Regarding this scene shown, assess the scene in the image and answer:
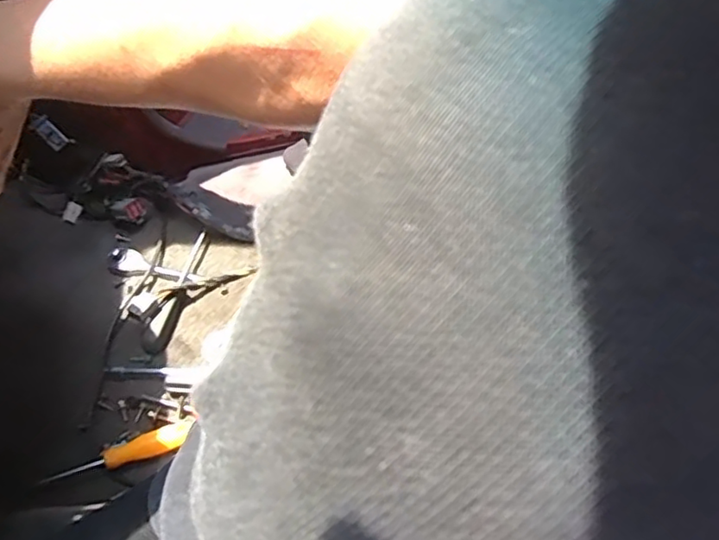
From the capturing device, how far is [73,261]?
2.685 ft

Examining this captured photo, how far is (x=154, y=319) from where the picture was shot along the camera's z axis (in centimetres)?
74.3

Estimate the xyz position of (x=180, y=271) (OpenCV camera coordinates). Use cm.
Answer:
(-23.3, 0.2, 79.9)

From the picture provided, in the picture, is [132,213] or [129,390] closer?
[129,390]

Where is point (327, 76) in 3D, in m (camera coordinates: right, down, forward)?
(-0.010, -0.062, 0.194)

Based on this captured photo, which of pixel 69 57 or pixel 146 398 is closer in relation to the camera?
pixel 69 57

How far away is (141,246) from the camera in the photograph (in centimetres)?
84.7

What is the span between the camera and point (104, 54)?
0.231 meters

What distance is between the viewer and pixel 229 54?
207mm

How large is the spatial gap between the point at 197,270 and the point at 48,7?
58.2cm

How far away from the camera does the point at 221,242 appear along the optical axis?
32.82 inches

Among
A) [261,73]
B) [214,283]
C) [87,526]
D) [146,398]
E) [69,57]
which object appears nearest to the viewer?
[261,73]

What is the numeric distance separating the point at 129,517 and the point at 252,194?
590 mm

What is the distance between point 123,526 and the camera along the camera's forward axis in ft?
1.239

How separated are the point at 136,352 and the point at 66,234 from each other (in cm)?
21.6

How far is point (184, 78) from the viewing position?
0.736ft

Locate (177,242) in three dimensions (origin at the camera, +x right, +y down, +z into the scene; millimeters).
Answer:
(-252, -38, 847)

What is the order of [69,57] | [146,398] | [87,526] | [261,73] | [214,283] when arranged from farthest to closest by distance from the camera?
[214,283] > [146,398] > [87,526] > [69,57] > [261,73]

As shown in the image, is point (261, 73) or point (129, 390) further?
point (129, 390)

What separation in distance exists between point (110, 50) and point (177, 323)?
0.559 meters

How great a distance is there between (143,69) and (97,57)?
21 millimetres

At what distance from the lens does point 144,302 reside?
0.721 metres

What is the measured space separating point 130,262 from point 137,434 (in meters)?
0.258
